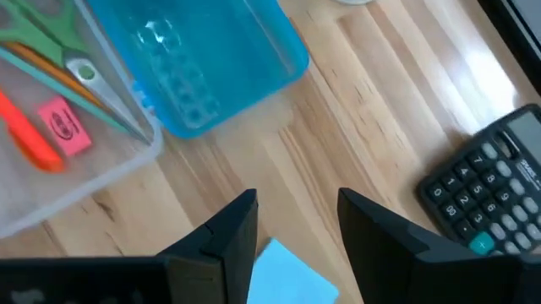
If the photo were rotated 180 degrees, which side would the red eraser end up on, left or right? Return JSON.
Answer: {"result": "right"}
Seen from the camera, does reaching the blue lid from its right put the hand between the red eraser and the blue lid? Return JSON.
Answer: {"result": "no"}
